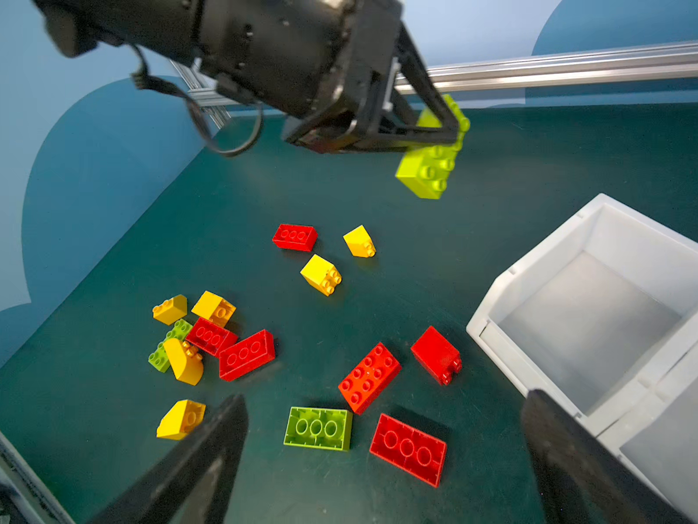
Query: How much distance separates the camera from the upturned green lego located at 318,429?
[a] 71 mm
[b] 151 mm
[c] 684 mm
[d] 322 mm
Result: [d] 322 mm
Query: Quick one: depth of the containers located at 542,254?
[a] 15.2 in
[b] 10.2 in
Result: [b] 10.2 in
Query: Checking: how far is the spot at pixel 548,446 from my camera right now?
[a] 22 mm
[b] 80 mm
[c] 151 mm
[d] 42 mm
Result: [b] 80 mm
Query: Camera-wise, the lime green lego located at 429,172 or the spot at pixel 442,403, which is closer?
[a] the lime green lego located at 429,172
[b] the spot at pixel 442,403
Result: [a] the lime green lego located at 429,172
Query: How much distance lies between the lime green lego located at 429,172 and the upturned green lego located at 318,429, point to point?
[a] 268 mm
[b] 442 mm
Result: [a] 268 mm
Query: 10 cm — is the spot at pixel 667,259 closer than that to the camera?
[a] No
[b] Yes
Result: [a] No
